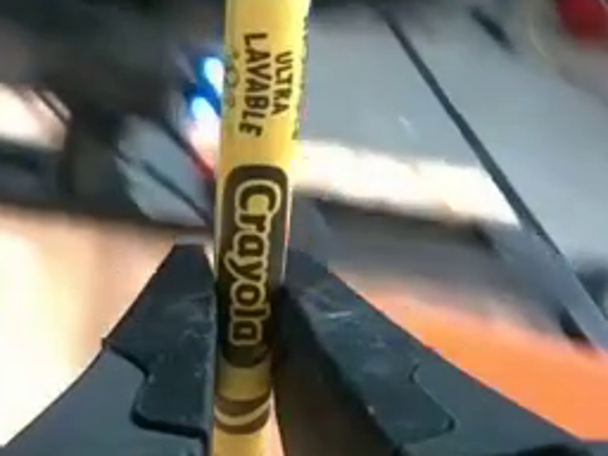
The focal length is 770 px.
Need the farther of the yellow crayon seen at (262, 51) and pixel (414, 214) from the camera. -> pixel (414, 214)
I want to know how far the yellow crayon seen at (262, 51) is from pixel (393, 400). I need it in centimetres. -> 3.8
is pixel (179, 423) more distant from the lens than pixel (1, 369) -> no
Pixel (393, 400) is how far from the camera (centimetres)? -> 6.9
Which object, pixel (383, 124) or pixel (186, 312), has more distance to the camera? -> pixel (383, 124)
